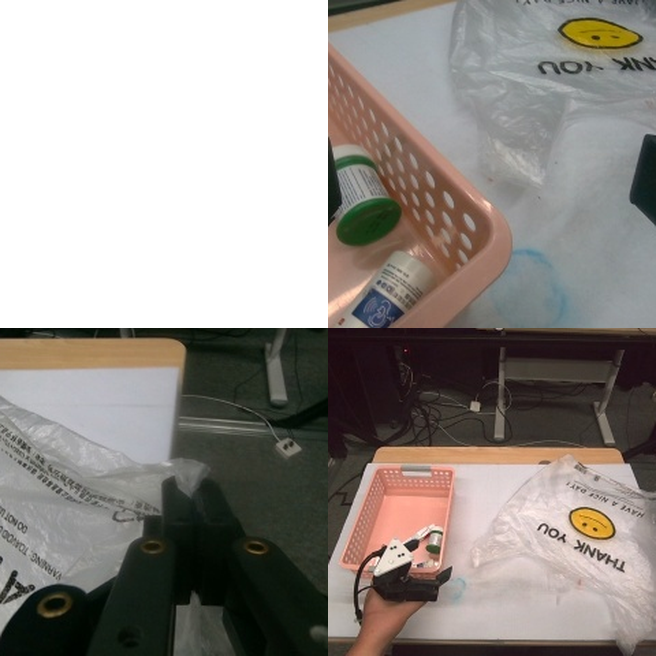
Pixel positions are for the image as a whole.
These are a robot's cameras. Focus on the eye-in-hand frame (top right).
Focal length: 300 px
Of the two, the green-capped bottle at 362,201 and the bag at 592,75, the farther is the bag.
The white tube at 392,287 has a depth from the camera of 13.9 cm.
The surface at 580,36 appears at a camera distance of 41.4 cm.
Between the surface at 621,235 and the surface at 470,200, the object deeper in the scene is the surface at 621,235.
